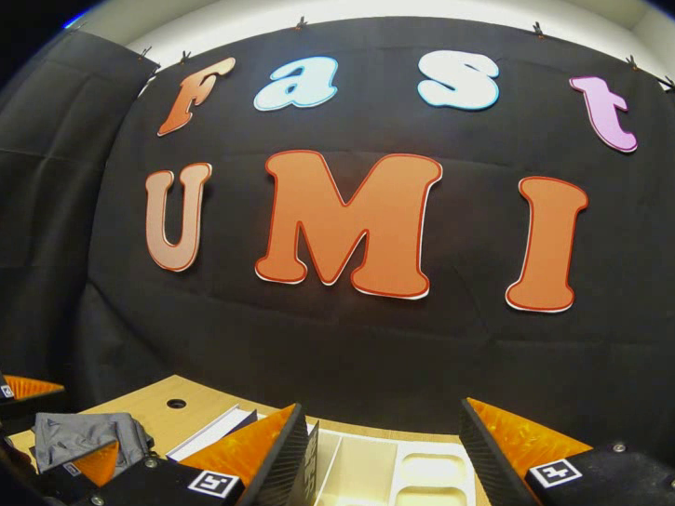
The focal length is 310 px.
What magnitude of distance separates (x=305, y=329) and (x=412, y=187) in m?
0.381

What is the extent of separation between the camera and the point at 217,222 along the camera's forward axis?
0.632m

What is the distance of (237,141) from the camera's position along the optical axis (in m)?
0.623

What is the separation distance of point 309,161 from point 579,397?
2.758 feet

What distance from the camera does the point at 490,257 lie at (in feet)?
1.584

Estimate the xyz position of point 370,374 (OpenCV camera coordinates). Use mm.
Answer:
(63, 284, 564)

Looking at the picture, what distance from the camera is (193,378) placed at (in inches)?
28.78

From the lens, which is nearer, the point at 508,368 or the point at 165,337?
the point at 508,368

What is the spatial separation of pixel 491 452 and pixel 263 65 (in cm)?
90.3

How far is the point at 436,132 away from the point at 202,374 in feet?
2.906

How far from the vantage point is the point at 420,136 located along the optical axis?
51.1 cm

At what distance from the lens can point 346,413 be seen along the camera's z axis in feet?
1.948

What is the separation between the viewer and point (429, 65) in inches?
20.24

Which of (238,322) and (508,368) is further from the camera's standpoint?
(238,322)

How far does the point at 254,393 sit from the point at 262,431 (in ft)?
2.179

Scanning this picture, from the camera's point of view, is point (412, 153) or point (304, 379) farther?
point (304, 379)

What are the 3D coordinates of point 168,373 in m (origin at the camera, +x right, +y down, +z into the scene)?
(-0.554, 0.412, 0.764)

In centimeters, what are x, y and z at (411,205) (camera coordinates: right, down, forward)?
(12.9, -9.9, 51.3)

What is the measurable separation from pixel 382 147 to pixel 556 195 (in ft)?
1.151

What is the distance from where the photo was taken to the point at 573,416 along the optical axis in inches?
16.86

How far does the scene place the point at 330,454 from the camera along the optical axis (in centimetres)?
32.4
